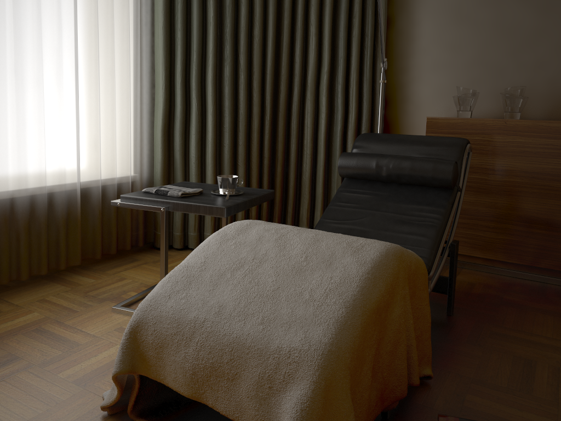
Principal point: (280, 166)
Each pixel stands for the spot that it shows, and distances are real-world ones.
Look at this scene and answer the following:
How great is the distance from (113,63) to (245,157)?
38.0 inches

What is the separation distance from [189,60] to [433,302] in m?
1.98

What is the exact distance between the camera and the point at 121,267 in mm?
2726

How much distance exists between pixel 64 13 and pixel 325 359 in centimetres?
219

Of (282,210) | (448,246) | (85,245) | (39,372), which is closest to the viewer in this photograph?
(39,372)

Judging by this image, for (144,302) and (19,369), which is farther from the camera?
(19,369)

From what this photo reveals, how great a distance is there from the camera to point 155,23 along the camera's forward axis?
116 inches

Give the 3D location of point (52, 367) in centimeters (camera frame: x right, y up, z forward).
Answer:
(-78, -69, 166)

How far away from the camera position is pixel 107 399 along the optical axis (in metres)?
1.40

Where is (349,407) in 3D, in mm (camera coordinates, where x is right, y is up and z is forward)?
(153, -536, 1078)

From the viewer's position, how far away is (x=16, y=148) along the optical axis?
2.30 meters

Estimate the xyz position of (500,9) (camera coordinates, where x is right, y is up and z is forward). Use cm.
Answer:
(140, 100, 308)

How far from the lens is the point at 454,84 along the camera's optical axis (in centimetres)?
326

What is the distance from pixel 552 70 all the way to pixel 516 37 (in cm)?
30

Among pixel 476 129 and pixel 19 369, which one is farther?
pixel 476 129

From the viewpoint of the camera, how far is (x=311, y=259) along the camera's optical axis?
1382 mm

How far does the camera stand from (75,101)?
2.53 m

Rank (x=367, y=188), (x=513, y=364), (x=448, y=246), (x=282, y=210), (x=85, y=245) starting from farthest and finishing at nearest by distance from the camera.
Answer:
(x=282, y=210) → (x=85, y=245) → (x=367, y=188) → (x=448, y=246) → (x=513, y=364)

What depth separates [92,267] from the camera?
106 inches

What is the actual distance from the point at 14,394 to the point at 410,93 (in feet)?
9.40

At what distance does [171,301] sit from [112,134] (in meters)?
1.67

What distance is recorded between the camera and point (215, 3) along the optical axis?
2933 mm

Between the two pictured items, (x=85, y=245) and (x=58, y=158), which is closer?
(x=58, y=158)
